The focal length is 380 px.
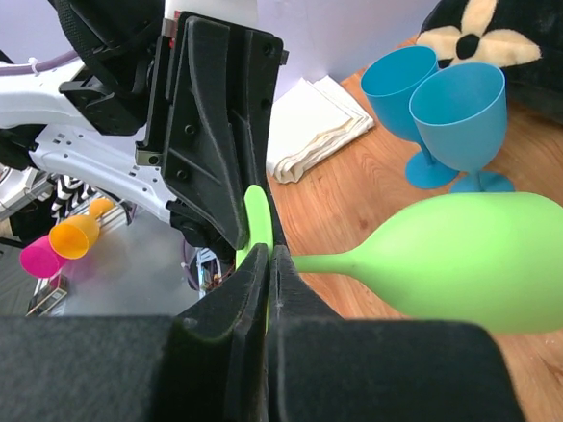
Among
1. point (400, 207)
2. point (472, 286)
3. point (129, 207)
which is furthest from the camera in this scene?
point (129, 207)

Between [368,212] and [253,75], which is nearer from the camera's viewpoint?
[253,75]

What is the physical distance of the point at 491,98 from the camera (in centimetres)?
35.7

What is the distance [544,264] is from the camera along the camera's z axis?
172 mm

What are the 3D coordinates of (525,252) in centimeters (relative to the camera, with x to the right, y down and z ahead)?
(11.4, 1.9, 17.2)

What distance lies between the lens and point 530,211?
0.183 m

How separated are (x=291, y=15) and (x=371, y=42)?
0.583ft

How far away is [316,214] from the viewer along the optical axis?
0.573m

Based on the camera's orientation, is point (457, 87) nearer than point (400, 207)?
Yes

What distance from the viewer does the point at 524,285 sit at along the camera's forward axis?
17.0 centimetres

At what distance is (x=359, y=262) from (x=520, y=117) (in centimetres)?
43.6

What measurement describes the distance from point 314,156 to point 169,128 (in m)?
0.428

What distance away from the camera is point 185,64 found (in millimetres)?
203

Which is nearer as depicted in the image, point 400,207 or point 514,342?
point 514,342

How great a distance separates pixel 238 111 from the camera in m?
0.211

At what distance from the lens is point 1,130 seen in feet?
1.460

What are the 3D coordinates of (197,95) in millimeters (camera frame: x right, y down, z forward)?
(-44, -61, 197)

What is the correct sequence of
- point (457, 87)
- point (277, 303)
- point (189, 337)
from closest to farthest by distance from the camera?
point (189, 337) → point (277, 303) → point (457, 87)

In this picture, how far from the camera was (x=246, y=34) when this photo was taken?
0.207 meters

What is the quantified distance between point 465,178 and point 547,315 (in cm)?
33.6

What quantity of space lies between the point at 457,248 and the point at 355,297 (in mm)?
301

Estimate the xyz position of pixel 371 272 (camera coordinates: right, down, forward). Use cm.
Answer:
(4.5, 3.1, 18.6)

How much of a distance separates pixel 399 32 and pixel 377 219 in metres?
0.450
